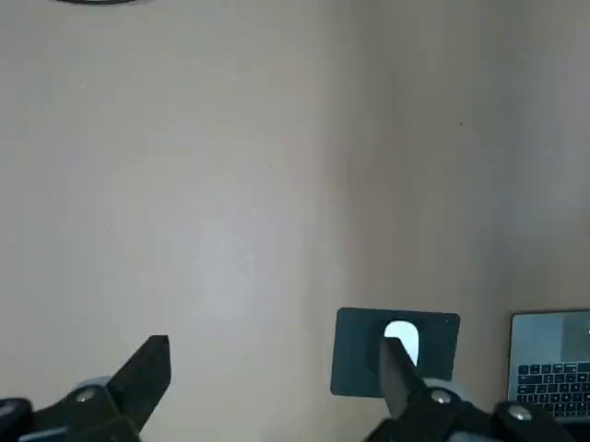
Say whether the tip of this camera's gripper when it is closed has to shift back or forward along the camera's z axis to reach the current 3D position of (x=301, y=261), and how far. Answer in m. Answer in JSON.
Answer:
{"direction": "forward", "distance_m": 0.424}

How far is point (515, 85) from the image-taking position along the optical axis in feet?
1.755

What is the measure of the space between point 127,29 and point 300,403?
2.171 ft

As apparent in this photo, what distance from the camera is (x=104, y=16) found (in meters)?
0.521

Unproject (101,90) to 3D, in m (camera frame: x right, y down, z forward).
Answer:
(-0.295, -0.206, 0.537)

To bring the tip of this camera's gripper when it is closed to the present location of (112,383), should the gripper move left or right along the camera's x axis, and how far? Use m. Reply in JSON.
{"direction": "left", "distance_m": 0.048}

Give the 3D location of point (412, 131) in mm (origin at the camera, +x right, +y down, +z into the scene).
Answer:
(177, -146, 546)

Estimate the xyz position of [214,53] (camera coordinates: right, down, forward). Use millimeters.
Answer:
(-122, -257, 529)

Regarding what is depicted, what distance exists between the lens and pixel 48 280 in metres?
0.586

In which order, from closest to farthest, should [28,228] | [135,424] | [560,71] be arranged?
[135,424] < [560,71] < [28,228]

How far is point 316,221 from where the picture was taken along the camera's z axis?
1.867ft

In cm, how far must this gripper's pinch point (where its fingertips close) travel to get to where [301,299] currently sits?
44.0

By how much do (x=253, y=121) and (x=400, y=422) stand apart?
1.691ft

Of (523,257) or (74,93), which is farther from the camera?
(523,257)

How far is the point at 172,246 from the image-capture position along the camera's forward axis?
0.576 metres

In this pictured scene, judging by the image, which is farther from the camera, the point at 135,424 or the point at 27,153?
the point at 27,153

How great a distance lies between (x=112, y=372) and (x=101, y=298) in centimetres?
13.4

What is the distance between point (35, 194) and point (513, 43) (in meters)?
0.770

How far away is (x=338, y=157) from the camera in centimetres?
55.3

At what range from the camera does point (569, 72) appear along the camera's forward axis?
53.2 centimetres

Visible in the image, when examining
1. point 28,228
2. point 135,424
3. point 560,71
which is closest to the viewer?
point 135,424

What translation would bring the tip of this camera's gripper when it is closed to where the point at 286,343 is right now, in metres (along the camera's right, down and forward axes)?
(-0.009, 0.148, 0.447)

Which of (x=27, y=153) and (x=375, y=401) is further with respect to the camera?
(x=375, y=401)

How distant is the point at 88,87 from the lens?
53.7 centimetres

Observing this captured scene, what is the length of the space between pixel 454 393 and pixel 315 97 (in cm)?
50.3

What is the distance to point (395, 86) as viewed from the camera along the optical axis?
0.535 m

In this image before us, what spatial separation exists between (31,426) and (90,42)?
593 millimetres
